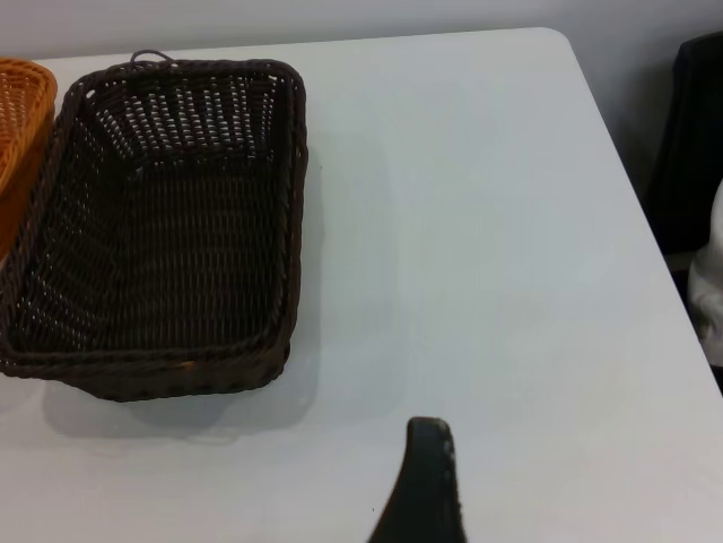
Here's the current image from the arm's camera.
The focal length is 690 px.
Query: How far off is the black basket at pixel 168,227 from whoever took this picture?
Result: ~0.603 m.
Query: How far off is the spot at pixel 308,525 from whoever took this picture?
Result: ~0.461 m.
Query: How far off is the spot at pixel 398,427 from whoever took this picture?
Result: ~0.497 m.
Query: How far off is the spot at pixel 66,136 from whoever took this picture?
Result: ~0.565 m.
